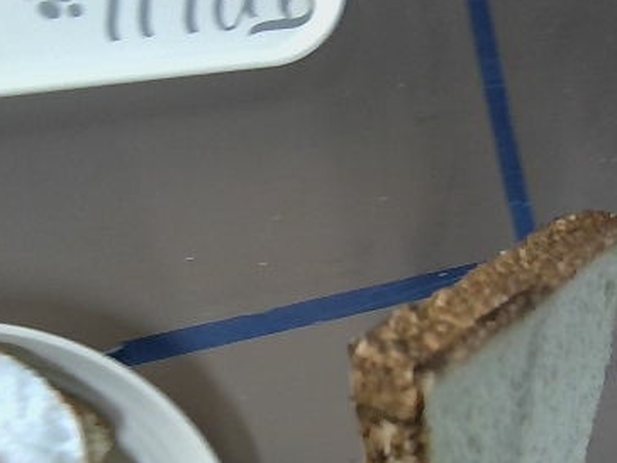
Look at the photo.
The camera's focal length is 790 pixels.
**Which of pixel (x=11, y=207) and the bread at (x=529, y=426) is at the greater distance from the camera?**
pixel (x=11, y=207)

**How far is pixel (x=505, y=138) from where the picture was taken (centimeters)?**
33.5cm

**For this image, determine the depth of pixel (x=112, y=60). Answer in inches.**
12.1in

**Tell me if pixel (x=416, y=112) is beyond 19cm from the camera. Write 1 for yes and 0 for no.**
1

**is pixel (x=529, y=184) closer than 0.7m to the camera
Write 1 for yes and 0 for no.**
1

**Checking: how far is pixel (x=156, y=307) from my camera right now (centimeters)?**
30.9cm

